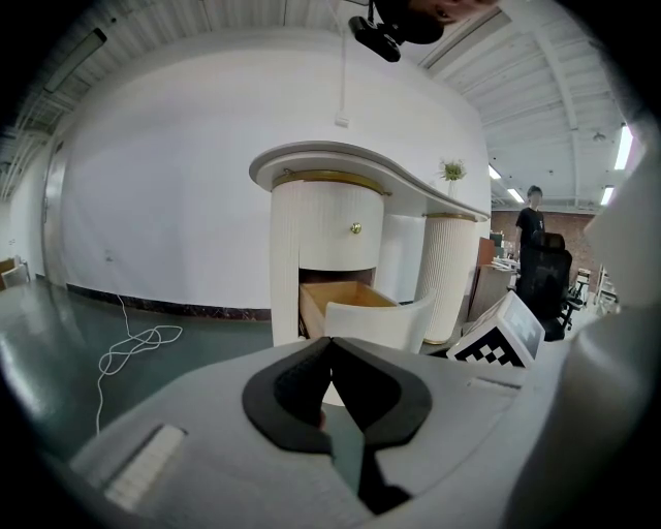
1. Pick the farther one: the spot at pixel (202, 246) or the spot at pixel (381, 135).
spot at pixel (381, 135)
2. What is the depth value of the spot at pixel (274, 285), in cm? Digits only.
46.1
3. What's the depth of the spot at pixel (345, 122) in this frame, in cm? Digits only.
79.8
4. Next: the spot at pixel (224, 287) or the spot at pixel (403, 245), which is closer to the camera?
spot at pixel (224, 287)
